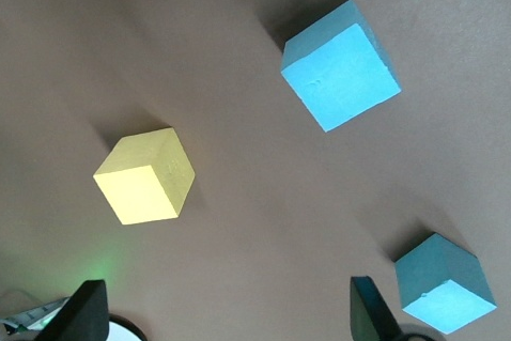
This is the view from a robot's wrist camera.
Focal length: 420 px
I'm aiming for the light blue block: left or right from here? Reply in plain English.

right

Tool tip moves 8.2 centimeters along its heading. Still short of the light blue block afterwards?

Yep.

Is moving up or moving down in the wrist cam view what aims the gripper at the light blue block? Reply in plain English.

Down from the camera's view.

